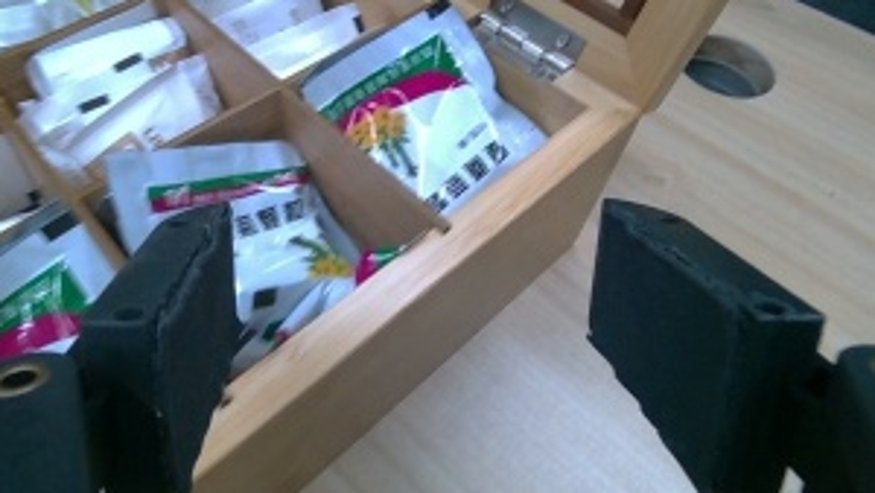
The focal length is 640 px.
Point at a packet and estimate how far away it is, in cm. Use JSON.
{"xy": [7, 310], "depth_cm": 15.7}
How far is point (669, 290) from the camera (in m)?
0.079
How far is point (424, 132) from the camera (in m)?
0.212
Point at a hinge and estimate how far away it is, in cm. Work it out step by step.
Position in the image: (517, 30)
Endpoints: (486, 12), (573, 65)
Size in the image = sqrt((573 - 486)^2 + (65 - 12)^2) = 102 px
Real size: about 3.6 cm
Depth = focal length * real size / size in the image = 640 * 3.6 / 102 = 22.6 cm
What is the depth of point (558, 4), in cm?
20.7
